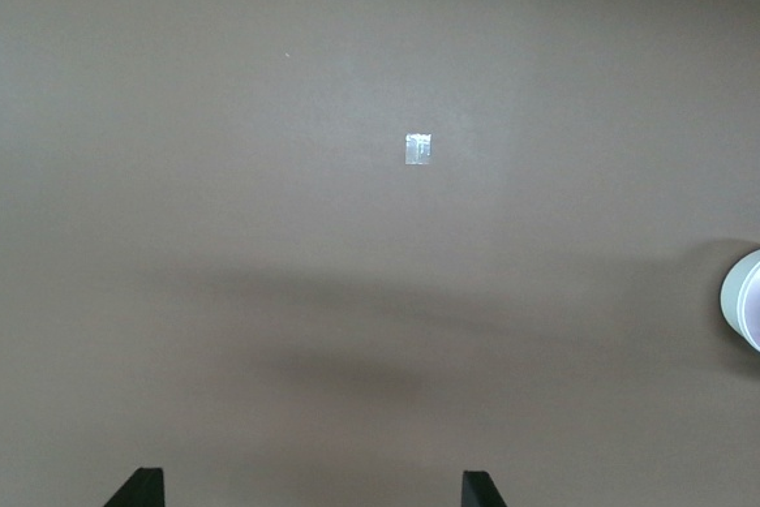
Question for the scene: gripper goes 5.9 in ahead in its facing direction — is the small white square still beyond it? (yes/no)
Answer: Yes
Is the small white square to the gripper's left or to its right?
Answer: right
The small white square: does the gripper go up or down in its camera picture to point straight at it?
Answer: up
